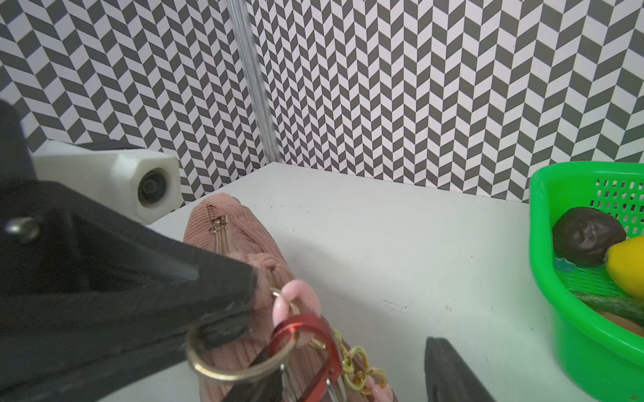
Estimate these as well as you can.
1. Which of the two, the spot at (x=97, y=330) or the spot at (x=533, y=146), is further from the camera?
the spot at (x=533, y=146)
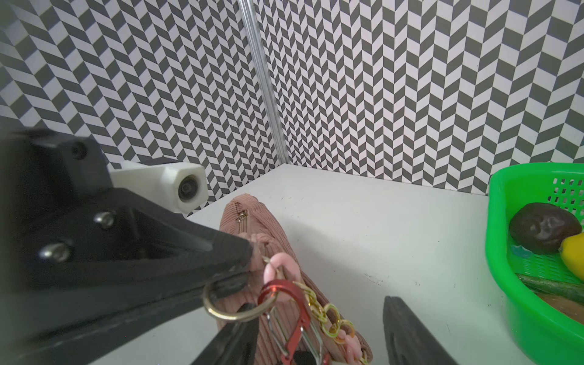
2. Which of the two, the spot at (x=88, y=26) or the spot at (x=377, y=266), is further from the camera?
the spot at (x=88, y=26)
